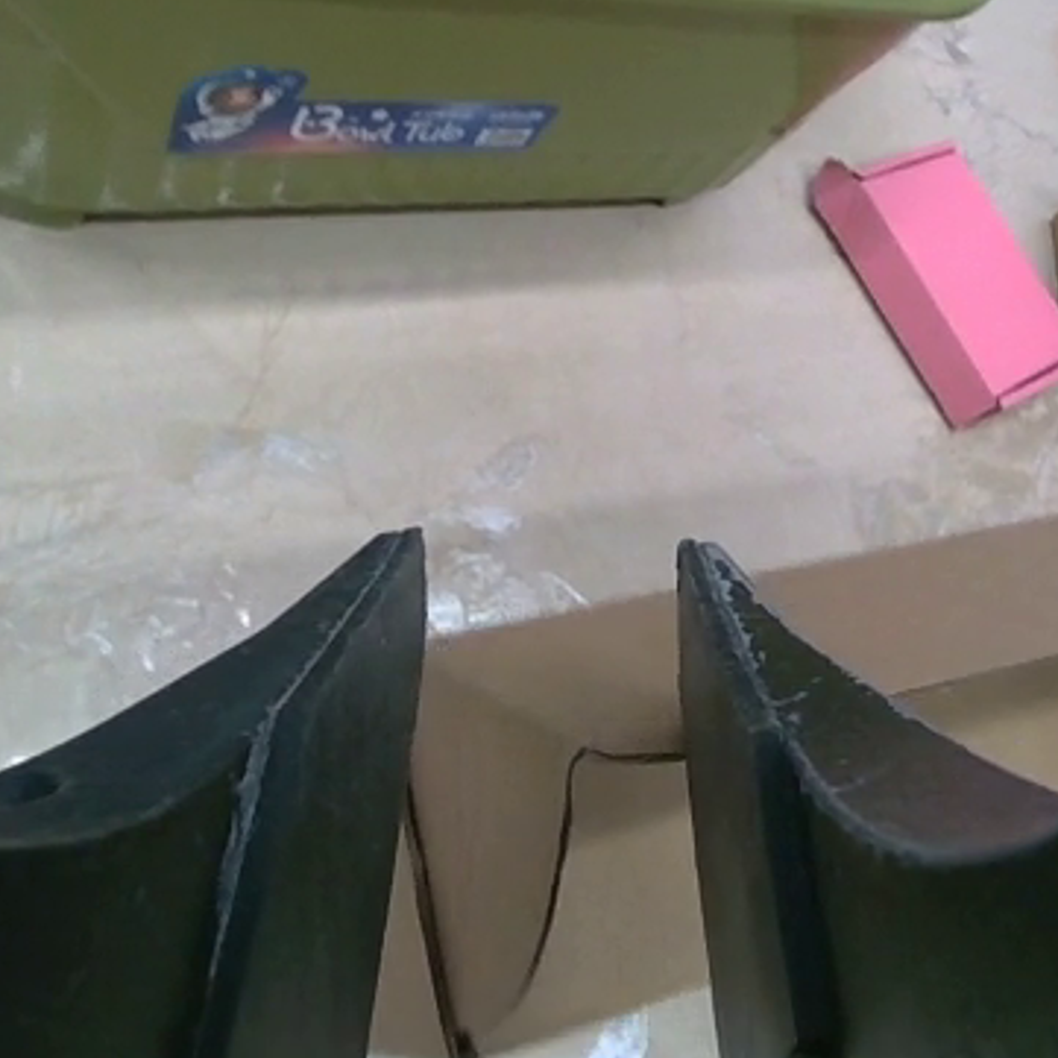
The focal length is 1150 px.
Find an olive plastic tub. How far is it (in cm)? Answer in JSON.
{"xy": [48, 19], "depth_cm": 26.8}
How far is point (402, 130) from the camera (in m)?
0.355
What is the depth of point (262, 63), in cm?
30.0
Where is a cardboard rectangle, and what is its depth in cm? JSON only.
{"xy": [939, 265], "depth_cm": 53.1}
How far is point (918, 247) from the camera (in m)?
0.529
